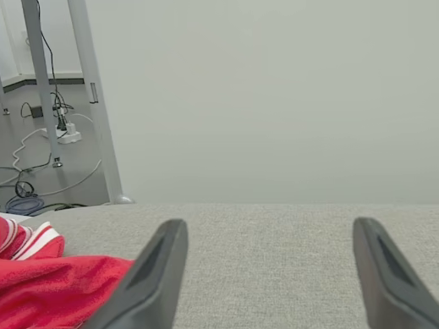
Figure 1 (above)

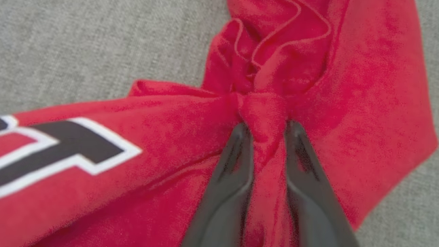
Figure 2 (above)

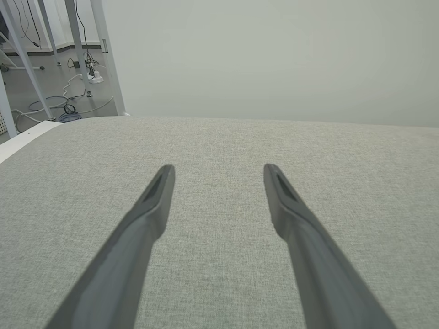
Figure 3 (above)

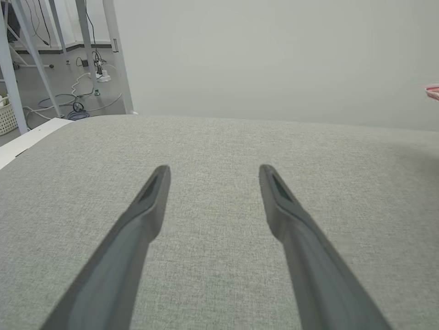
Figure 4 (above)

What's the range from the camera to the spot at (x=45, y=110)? approx. 49.1 inches
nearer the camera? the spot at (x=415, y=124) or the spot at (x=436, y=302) the spot at (x=436, y=302)
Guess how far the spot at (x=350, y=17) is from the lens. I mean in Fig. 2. approx. 4.7 inches
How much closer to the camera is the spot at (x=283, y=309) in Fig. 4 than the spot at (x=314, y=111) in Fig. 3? 19.2 inches
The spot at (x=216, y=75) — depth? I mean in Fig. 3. approx. 23.8 inches
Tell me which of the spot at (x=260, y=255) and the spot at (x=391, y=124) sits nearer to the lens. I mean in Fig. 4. the spot at (x=260, y=255)
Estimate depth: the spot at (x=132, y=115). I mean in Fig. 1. approx. 29.0 inches
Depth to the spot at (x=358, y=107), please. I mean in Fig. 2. approx. 4.5 inches
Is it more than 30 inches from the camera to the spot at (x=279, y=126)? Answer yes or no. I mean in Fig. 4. no
